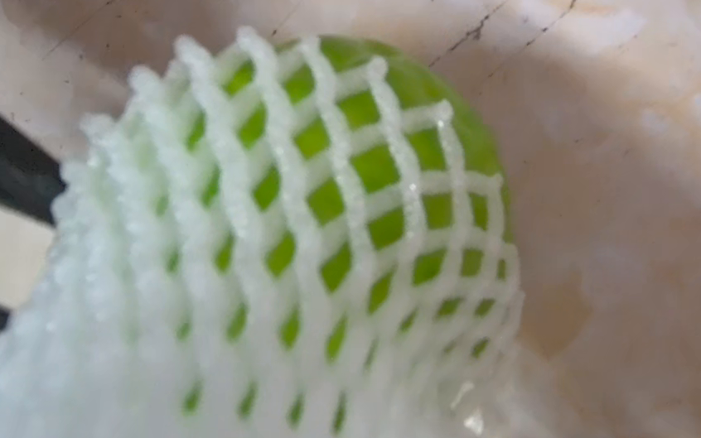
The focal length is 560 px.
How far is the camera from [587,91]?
12.5 cm

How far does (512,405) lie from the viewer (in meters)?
0.13

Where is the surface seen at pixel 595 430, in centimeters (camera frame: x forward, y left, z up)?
(12.3, -5.7, -4.5)

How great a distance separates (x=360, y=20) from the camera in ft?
0.49

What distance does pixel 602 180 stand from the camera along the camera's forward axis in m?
0.12

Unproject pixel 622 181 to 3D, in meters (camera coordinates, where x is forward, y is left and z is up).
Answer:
(0.122, -0.064, 0.008)

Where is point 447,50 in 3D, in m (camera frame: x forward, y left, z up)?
(0.140, -0.026, 0.041)

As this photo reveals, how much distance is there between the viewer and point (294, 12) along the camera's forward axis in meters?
0.16

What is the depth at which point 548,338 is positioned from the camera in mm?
128

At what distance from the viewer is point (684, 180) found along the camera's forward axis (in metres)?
0.12

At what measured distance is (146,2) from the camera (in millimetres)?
180

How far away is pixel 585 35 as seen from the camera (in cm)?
12.6
